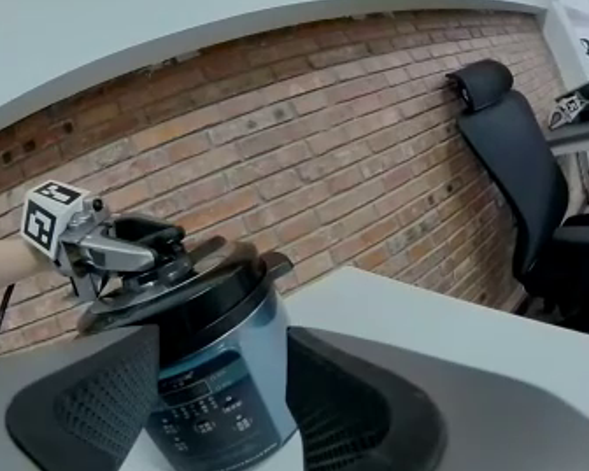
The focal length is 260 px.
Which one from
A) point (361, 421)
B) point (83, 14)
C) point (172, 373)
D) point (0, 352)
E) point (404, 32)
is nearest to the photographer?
point (361, 421)

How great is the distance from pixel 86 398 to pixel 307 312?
554 mm

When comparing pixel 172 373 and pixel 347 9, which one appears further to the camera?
pixel 347 9

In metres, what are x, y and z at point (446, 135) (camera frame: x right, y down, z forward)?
(0.554, -0.333, 0.895)

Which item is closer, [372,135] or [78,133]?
[78,133]

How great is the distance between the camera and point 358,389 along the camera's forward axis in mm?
82

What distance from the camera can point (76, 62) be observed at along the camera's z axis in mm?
350

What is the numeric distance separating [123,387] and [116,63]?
24.96 inches

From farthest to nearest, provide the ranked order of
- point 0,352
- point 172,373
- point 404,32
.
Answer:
point 404,32
point 0,352
point 172,373

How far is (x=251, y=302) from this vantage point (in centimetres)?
25.3

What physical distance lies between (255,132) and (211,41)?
26.0cm

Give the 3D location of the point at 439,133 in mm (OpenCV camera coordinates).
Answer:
(519, -334, 881)

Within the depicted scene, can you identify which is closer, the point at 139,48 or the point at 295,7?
the point at 139,48

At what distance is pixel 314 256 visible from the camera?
72.5 centimetres

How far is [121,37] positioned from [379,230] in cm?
82.8

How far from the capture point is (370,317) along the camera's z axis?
49.4cm

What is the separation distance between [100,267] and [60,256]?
0.055 metres

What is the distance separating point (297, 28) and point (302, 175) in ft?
1.492

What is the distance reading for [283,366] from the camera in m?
0.268

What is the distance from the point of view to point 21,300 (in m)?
0.444

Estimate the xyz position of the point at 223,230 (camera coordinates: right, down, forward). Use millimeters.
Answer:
(-170, -11, 629)

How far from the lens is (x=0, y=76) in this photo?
277 mm

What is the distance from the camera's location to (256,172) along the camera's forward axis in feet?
2.134
